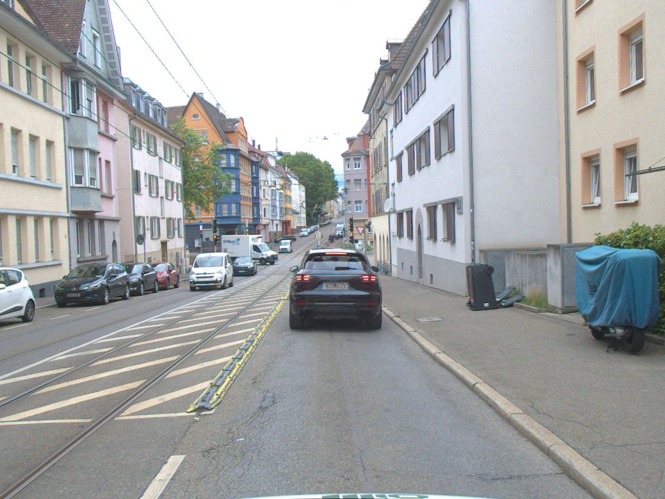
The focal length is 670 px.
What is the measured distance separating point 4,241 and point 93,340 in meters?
14.2

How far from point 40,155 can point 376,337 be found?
2167 cm

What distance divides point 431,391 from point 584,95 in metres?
13.9

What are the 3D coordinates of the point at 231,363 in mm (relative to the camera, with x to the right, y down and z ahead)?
(-1482, 1595, 9904)

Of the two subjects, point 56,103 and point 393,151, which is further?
point 393,151

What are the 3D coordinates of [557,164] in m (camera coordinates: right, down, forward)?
(6.93, -2.50, 20.58)

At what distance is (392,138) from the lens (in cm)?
4106

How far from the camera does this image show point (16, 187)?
26.6 metres

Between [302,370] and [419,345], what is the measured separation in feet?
10.9

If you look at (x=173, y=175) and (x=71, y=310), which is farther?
(x=173, y=175)

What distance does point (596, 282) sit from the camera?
939 centimetres

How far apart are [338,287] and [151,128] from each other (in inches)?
1524

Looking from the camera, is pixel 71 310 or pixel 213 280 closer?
pixel 71 310

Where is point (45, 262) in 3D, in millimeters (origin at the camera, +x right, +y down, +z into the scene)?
(-12411, 544, 29211)

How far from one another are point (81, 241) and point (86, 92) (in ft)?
23.3

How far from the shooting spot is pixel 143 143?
46501 mm

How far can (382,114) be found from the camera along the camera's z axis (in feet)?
151

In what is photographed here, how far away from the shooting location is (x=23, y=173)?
27.5 m

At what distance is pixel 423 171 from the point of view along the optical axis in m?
28.2

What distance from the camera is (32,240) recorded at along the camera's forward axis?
2784 cm

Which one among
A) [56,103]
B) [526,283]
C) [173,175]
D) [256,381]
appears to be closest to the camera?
[256,381]

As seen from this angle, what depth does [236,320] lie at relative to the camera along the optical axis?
1696 cm

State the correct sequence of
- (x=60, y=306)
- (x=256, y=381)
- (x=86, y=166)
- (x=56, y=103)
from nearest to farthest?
(x=256, y=381), (x=60, y=306), (x=56, y=103), (x=86, y=166)
